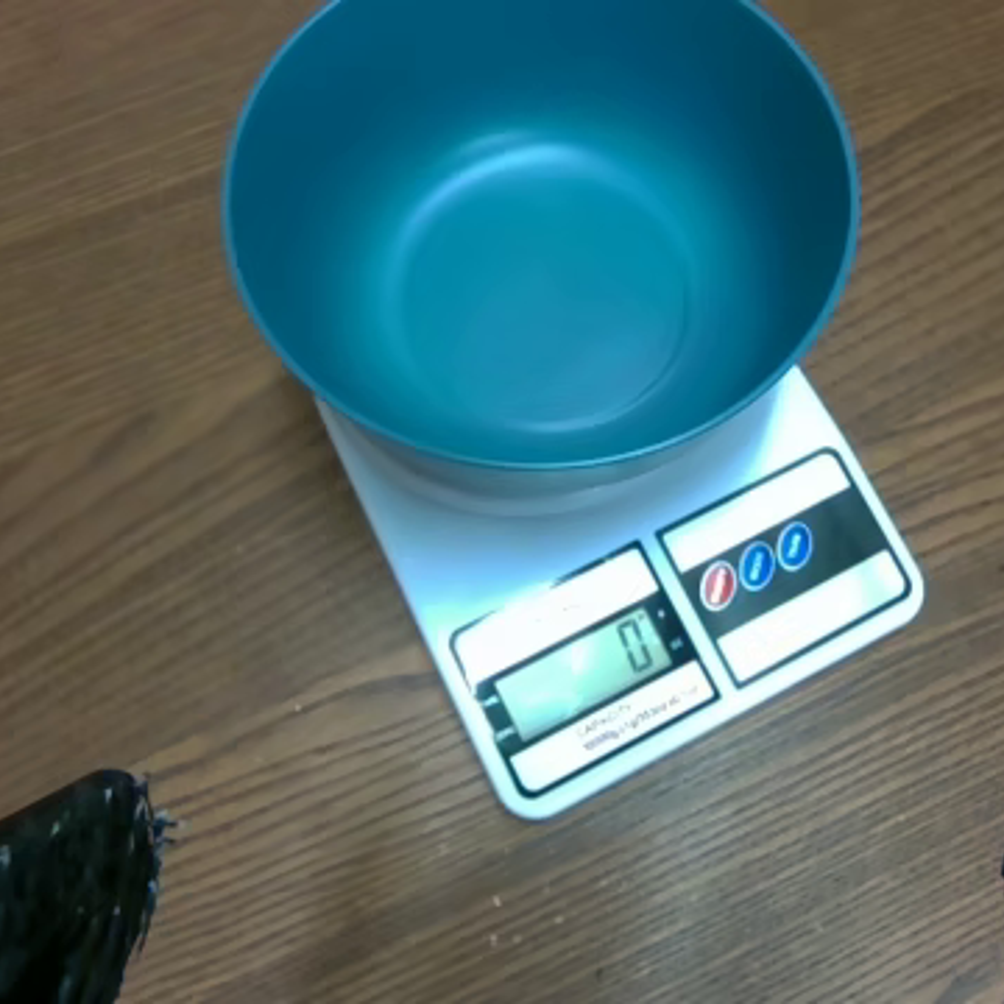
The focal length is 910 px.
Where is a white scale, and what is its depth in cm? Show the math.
Pixel: (628, 612)
Edge pixels: (418, 621), (829, 415)
Span in the image = √((829 - 418)² + (621 - 415)²) = 460 px
True span ≈ 15.2 cm
Depth = focal length · true span / span in the image = 910 · 15.2 / 460 = 30.1 cm
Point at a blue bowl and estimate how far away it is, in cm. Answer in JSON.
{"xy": [542, 185], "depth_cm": 31.1}
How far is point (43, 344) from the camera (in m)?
0.334
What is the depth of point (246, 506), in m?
0.315
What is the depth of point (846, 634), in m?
0.290
